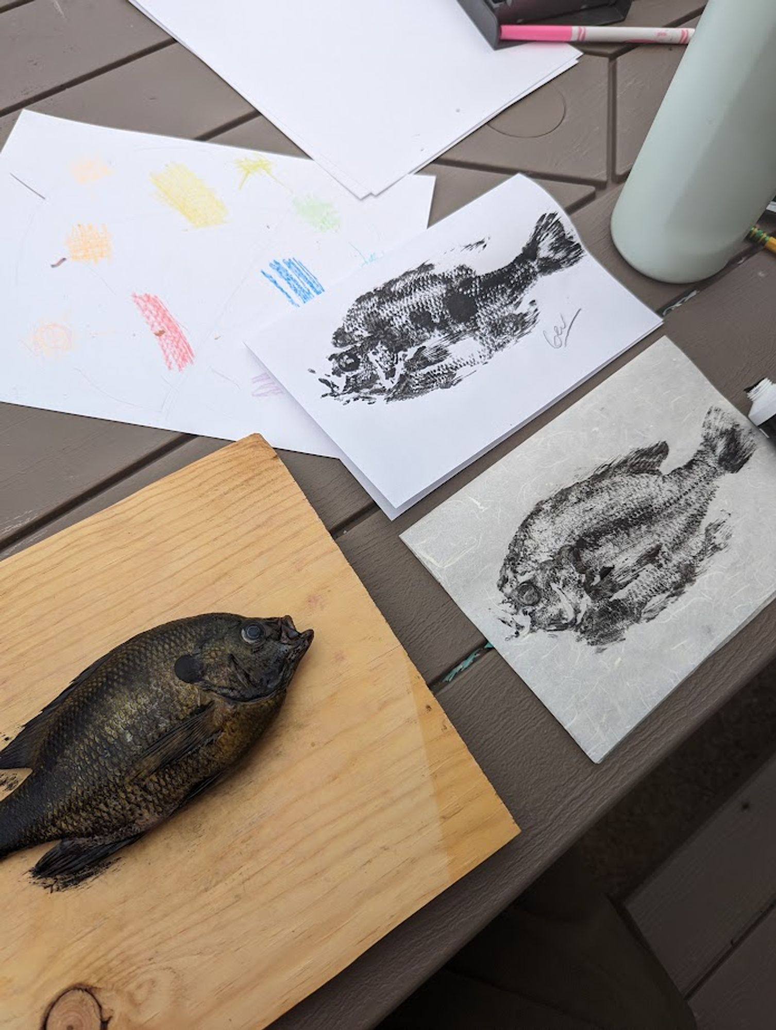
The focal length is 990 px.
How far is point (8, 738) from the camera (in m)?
0.497
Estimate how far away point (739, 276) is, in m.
0.667
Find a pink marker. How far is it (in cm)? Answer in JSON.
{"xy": [591, 33], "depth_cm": 73.4}
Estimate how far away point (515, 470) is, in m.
0.594
